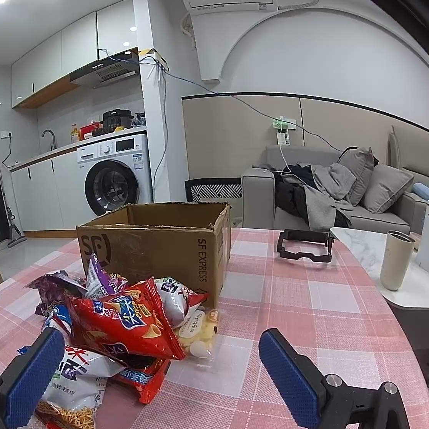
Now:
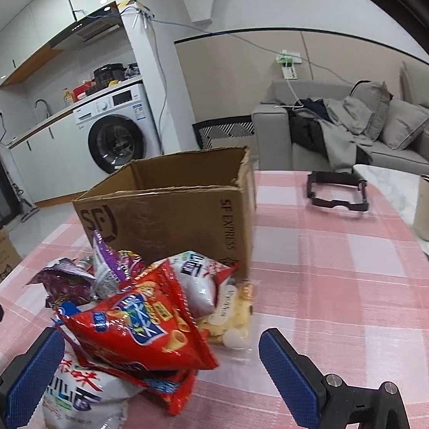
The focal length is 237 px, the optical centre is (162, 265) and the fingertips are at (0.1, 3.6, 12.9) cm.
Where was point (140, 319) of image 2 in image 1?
[128, 310]
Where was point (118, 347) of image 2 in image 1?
[108, 328]
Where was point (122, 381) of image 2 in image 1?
[106, 359]
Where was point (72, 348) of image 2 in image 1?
[67, 334]
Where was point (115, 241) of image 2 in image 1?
[107, 266]
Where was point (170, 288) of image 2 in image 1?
[151, 298]
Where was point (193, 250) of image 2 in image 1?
[172, 277]
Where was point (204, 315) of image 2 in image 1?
[176, 325]
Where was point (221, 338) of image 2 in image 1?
[188, 348]
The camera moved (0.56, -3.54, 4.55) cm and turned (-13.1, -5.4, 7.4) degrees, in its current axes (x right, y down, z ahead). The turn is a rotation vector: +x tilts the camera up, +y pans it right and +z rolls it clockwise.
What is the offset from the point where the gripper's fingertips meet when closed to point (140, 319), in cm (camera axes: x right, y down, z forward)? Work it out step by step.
Same point in image 1: (128, 310)
Lens distortion: small
Without the rotation = (128, 310) rotated by (13.1, 5.4, -7.4) degrees = (153, 258)
Shift in y = 258 - 319 = -61 px
Pixels from centre = 258 - 265 = -7 px
Depth = (focal length * move down - pixels from centre * move ahead) / shift = (237 * (-3.54) - (-7) * 4.55) / (-61) = (-838.98 - (-31.85)) / (-61) = -807.13 / (-61) = 13.2 cm
Right of the camera = (x - centre x) * depth / focal length = (140 - 162) * 13.2 / 237 = -1.2 cm
Down from the camera = (y - centre y) * depth / focal length = (319 - 265) * 13.2 / 237 = 3.0 cm
Offset = (right, down, depth) - fingertips = (-1.2, 3.0, 13.2) - (0.1, 3.6, 12.9) = (-1.3, -0.6, 0.3) cm
Between the fingers? yes
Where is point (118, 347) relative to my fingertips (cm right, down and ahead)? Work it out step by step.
Same point in image 1: (108, 328)
Lens distortion: small
Without the rotation = (108, 328) rotated by (13.1, 5.4, -7.4) degrees = (137, 277)
Shift in y = 277 - 347 = -70 px
Pixels from centre = 277 - 265 = 12 px
Depth = (focal length * move down - pixels from centre * move ahead) / shift = (237 * (-3.54) - 12 * 4.55) / (-70) = (-838.98 - 54.6) / (-70) = -893.58 / (-70) = 12.8 cm
Right of the camera ~ -2.5 cm
Down from the camera ~ 4.6 cm
Offset = (right, down, depth) - fingertips = (-2.5, 4.6, 12.8) - (0.1, 3.6, 12.9) = (-2.6, 1.0, -0.1) cm
Between the fingers? maybe
